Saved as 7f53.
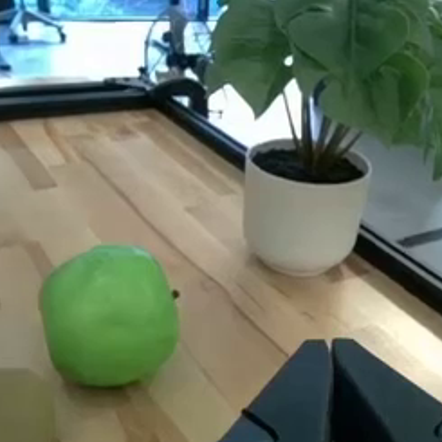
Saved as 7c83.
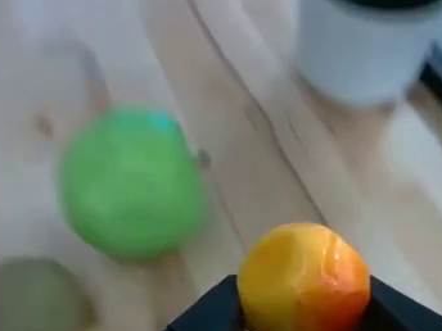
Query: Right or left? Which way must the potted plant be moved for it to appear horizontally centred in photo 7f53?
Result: left
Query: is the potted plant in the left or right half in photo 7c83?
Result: right
